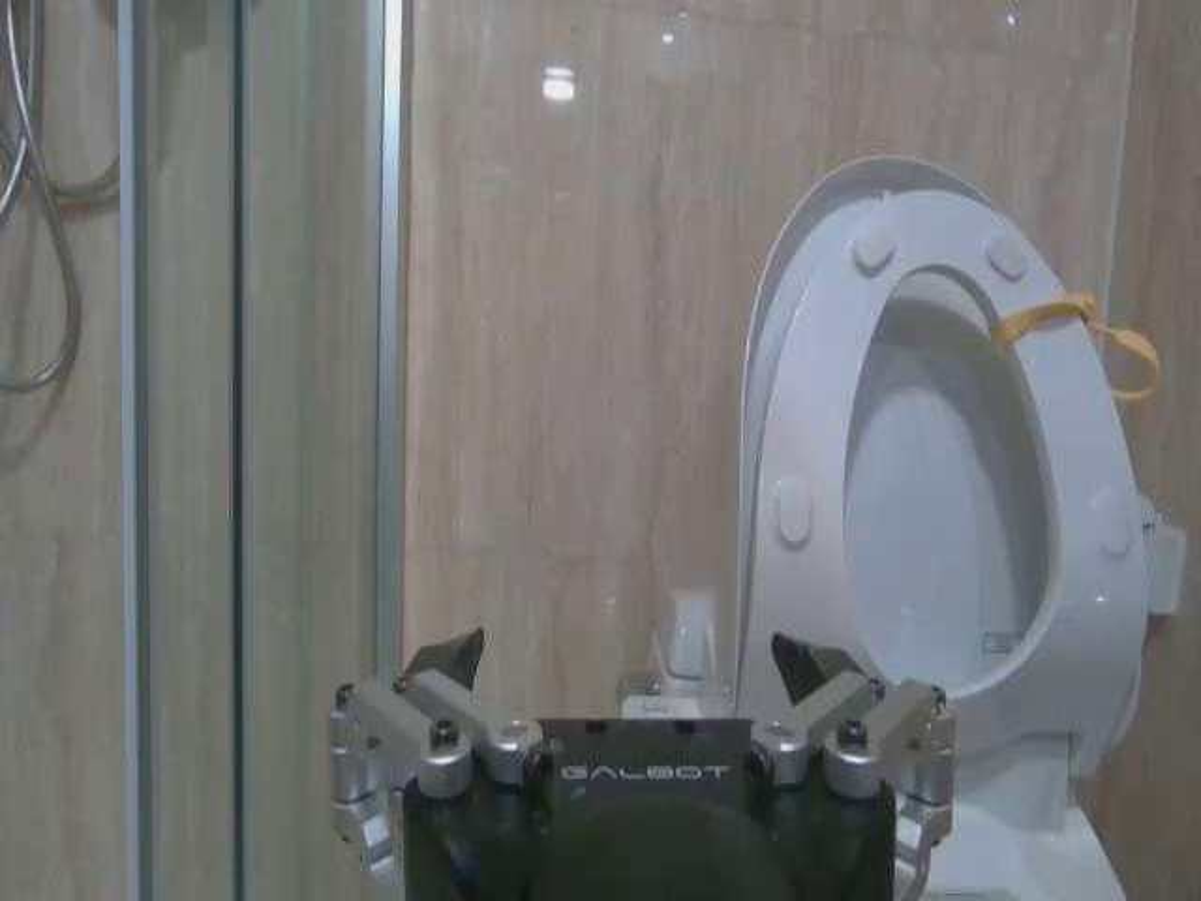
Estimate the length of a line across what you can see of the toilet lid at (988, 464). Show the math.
Actual size ≈ 35.7 cm
Edges: (741, 456), (1129, 470)
Apparent size = √((1129 − 741)² + (470 − 456)²) = 388 px
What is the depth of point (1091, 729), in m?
0.525
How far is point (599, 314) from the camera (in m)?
0.850
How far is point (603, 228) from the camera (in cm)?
85.1
